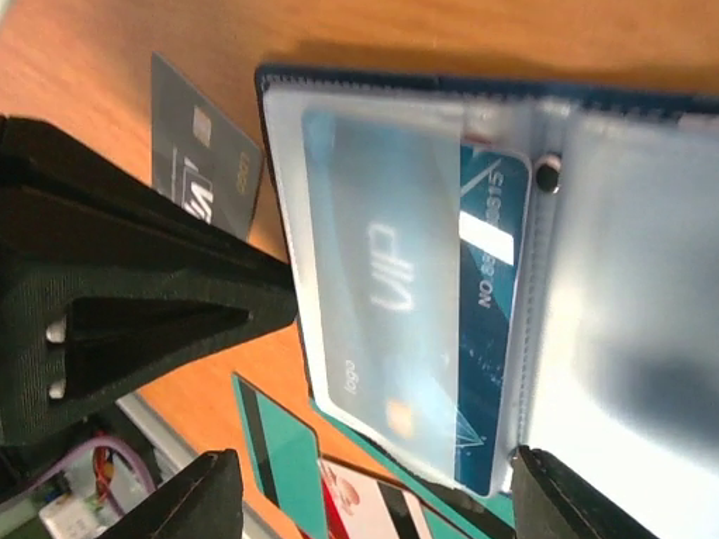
**Question:** Find the depth of the spot at pixel (508, 529). No need to be exact. Use a full sentence.
**Answer:** Relative to the camera, the spot at pixel (508, 529) sits at a depth of 153 millimeters.

**Question:** Please tell me whether the spot at pixel (356, 328) or the spot at pixel (41, 210) is farther from the camera. Use a full sentence.
**Answer:** Given the spot at pixel (356, 328) and the spot at pixel (41, 210), the farther one from the lens is the spot at pixel (356, 328).

**Question:** what is distance of the spot at pixel (718, 10) to the camera
No need to be exact. Use a full sentence.
**Answer:** The distance from the camera to the spot at pixel (718, 10) is 72 millimeters.

**Question:** Give the 3D distance separating the spot at pixel (34, 297) and the spot at pixel (652, 232). No need to be exact. Use a full sentence.
**Answer:** In the real scene, the spot at pixel (34, 297) and the spot at pixel (652, 232) are separated by 112 millimeters, point to point.

**Question:** What depth would a depth sensor at the camera report for the spot at pixel (652, 232)? No need to be exact. Use a full sentence.
**Answer:** The range from the camera to the spot at pixel (652, 232) is 82 millimeters.

